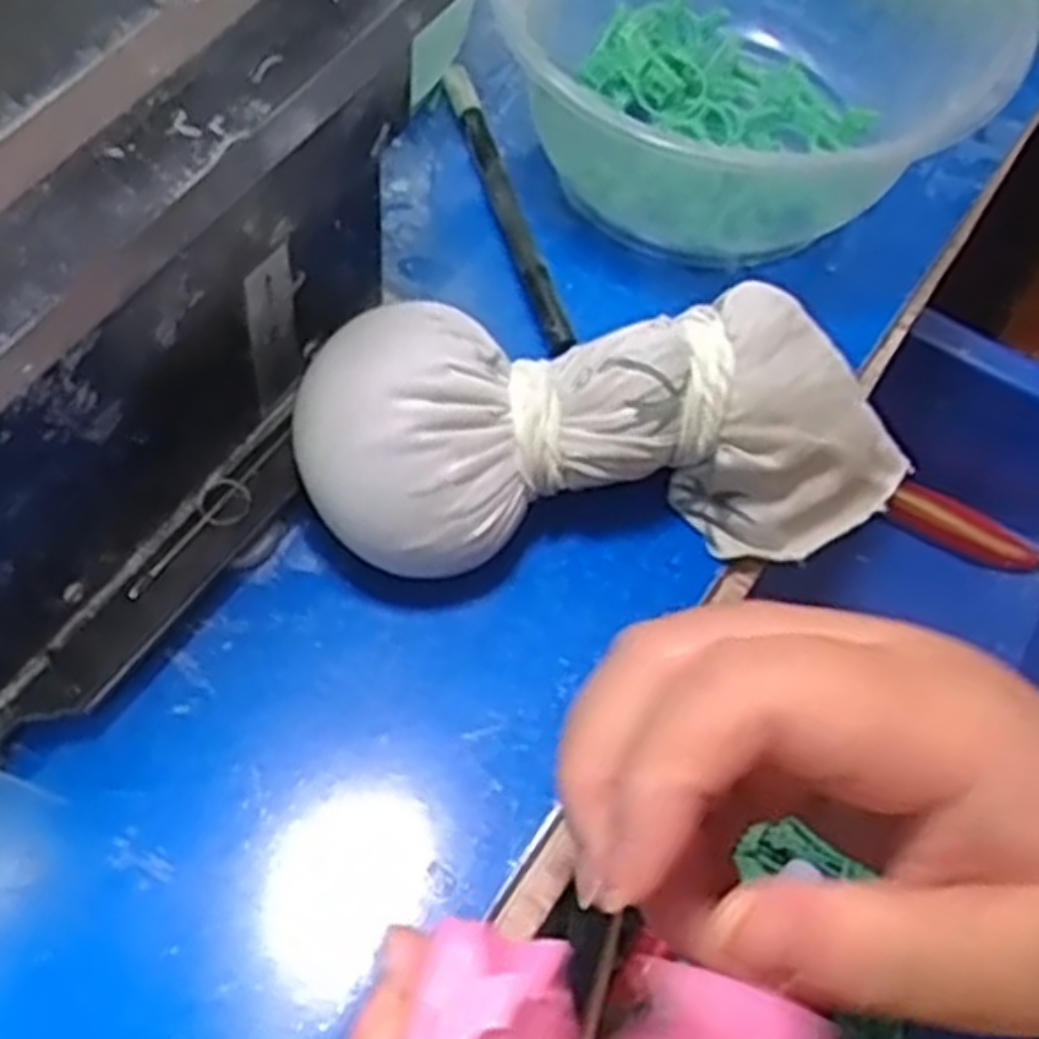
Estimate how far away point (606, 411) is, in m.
0.248
